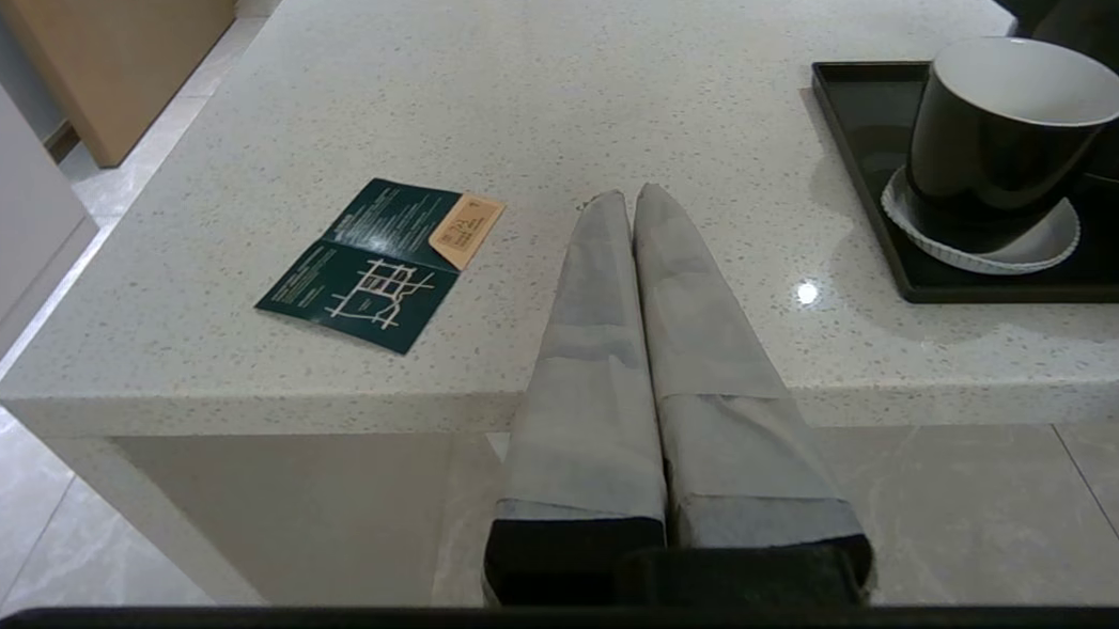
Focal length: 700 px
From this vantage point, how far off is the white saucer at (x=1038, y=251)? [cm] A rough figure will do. 39 cm
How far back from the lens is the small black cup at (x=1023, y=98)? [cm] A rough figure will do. 36 cm
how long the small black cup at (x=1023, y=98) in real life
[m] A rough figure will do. 0.12 m
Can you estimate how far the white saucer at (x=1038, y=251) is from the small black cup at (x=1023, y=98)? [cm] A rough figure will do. 9 cm
